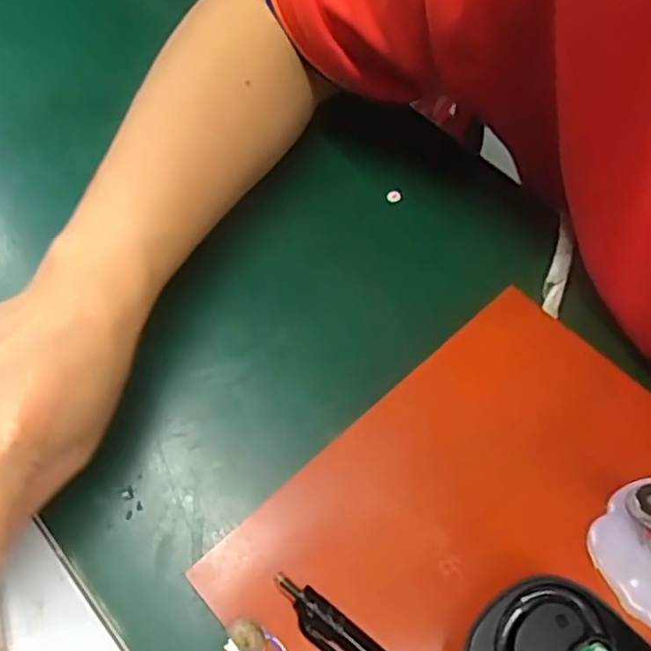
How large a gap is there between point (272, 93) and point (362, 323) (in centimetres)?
12.1

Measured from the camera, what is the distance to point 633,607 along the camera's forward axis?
0.887 ft

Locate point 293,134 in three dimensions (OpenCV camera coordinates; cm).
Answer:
(-1.9, -10.0, 36.2)

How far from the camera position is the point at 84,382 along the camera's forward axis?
0.258 metres

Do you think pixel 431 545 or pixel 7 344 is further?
pixel 431 545

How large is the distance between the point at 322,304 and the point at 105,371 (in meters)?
0.126

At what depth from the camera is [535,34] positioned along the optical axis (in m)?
0.278

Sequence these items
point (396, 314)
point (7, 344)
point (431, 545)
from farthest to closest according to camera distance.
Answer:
point (396, 314) → point (431, 545) → point (7, 344)

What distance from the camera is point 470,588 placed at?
272 millimetres

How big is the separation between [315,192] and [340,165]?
0.021 m

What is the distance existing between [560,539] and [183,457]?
0.162 metres

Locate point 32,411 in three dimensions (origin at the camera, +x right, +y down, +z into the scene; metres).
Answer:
(-0.110, 0.033, 0.236)

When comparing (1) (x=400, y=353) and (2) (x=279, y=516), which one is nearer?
(2) (x=279, y=516)

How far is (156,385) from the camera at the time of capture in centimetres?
31.6

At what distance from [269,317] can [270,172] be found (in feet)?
0.266

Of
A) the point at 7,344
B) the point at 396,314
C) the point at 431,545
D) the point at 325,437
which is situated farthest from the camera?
the point at 396,314

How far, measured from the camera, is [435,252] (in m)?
0.366

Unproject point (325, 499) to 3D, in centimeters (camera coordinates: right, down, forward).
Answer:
(-0.1, 7.5, 28.6)

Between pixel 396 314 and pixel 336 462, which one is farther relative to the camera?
pixel 396 314

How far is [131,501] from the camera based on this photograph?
292 millimetres

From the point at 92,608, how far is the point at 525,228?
10.95 inches

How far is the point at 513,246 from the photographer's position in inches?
14.24

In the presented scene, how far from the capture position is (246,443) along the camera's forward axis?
0.307m
